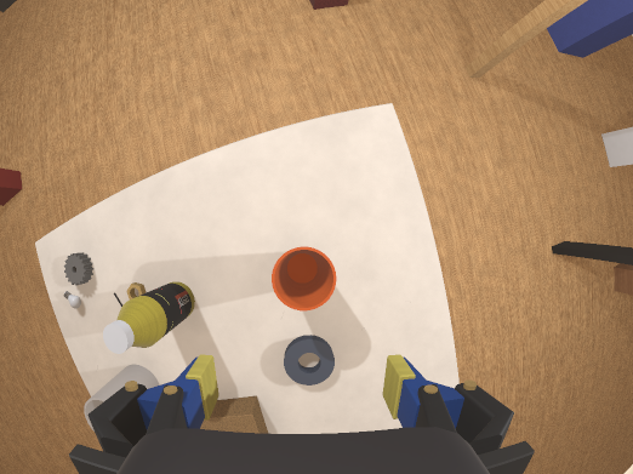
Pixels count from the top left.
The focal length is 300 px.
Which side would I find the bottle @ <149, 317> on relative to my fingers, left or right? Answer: left
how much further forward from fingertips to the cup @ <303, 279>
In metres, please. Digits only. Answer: 0.287
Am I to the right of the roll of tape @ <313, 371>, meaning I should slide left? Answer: No.
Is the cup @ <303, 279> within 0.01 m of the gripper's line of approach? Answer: No.
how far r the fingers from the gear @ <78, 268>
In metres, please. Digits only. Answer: 0.436
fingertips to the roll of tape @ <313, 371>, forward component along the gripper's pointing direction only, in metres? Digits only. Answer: 0.268
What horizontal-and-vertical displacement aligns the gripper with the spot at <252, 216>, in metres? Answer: left 0.063 and up 0.064
